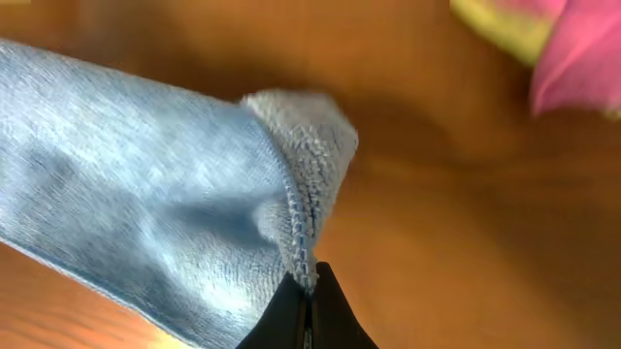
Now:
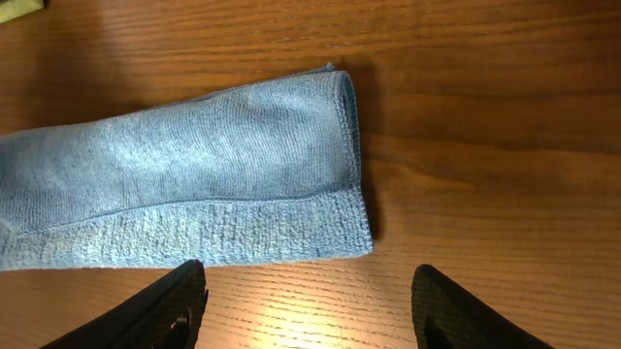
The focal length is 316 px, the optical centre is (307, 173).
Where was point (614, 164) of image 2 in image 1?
[392, 169]
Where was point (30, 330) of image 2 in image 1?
out of view
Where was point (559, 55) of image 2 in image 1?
[374, 107]
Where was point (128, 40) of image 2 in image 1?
[103, 42]
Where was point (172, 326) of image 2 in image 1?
on the gripper
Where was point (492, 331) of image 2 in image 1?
on the gripper
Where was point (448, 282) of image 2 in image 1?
on the gripper
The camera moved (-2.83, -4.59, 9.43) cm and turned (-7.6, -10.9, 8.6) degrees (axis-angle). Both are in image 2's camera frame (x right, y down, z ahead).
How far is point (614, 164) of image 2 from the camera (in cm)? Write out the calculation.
Match in image 1: (392, 169)
Lens distortion: small
Without the rotation = (392, 169) rotated by (7.6, 10.9, -8.6) degrees = (457, 106)
Shift in x = 457 - 614 = -157 px
Pixels from centre = 457 - 307 = 150 px
Depth = (focal length · move right - pixels from centre · move ahead) / shift = (316 · (-2.83) - 150 · 9.43) / (-157) = (-894.28 - 1414.5) / (-157) = -2308.78 / (-157) = 14.7 cm
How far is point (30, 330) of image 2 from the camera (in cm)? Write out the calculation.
Match in image 1: out of view, so can't triangulate
Depth ≈ 25.5 cm
